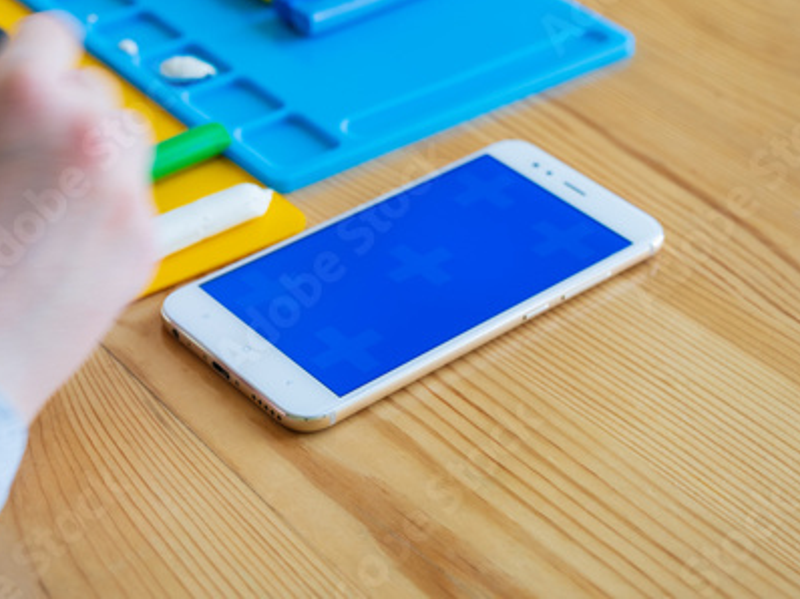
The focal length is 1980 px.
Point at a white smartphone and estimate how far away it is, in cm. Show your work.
Position in the image: (409, 282)
Edge pixels: (204, 358), (626, 202)
Size in the image = √((626 − 204)² + (358 − 202)²) = 450 px
True size ≈ 13.6 cm
Depth = focal length × true size ÷ size in the image = 1980 × 13.6 ÷ 450 = 59.8 cm
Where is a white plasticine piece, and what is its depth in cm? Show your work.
Position in the image: (212, 216)
Edge pixels: (159, 238), (274, 191)
Size in the image = √((274 − 159)² + (238 − 191)²) = 124 px
True size ≈ 3.9 cm
Depth = focal length × true size ÷ size in the image = 1980 × 3.9 ÷ 124 = 62.3 cm
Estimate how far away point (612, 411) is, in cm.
56.8
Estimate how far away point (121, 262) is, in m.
0.50
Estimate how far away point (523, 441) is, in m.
0.56
